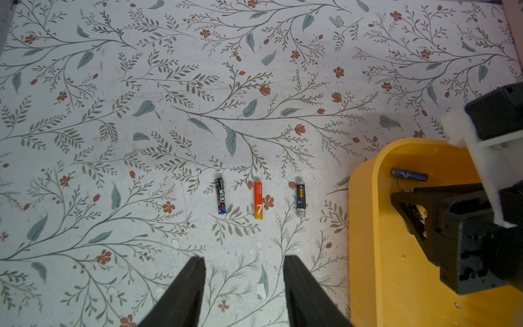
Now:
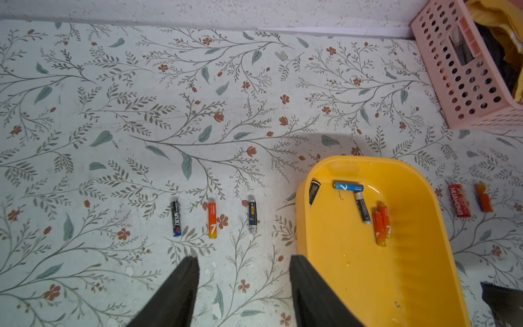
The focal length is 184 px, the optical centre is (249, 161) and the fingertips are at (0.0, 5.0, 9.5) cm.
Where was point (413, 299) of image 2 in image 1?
[477, 302]
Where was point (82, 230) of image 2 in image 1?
[129, 200]
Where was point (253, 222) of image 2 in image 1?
[302, 205]
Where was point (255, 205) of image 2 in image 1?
[303, 188]
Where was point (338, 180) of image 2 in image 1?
[399, 167]
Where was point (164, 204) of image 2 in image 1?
[208, 180]
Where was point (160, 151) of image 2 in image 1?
[203, 125]
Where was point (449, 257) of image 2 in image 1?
out of view
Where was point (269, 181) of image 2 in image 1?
[319, 163]
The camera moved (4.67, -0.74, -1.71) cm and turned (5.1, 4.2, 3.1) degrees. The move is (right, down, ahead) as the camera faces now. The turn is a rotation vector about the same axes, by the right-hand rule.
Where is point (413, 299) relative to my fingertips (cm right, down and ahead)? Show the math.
In image 1: (477, 302)
Lens distortion: small
Without the rotation = (477, 302) rotated by (-5.1, -4.2, -3.1) degrees = (467, 303)
Disparity in x = 467 − 413 = 54 px
Pixels from centre = 467 − 249 = 218 px
Depth = (focal length × move right − pixels from centre × move ahead) / disparity = (184 × 4.67 − 218 × (-1.71)) / 54 = (859.28 − (-372.78)) / 54 = 1232.06 / 54 = 22.8 cm
Right of the camera ≈ 20.6 cm
Down from the camera ≈ 16.1 cm
Offset = (right, down, depth) − fingertips = (20.6, 16.1, 22.8) − (0.0, 5.0, 9.5) = (20.6, 11.1, 13.3) cm
Would the fingertips close on that exact spot? no
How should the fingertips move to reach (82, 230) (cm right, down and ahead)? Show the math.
In image 1: (129, 200)
Lens distortion: small
Without the rotation = (129, 200) rotated by (-5.1, -4.2, -3.1) degrees = (108, 228)
Disparity in x = 108 − 82 = 26 px
Pixels from centre = 108 − 249 = -141 px
Depth = (focal length × move right − pixels from centre × move ahead) / disparity = (184 × 4.67 − (-141) × (-1.71)) / 26 = (859.28 − 241.11) / 26 = 618.17 / 26 = 23.8 cm
Right of the camera ≈ -21.6 cm
Down from the camera ≈ 8.4 cm
Offset = (right, down, depth) − fingertips = (-21.6, 8.4, 23.8) − (0.0, 5.0, 9.5) = (-21.6, 3.4, 14.3) cm
Would the fingertips close on that exact spot? no
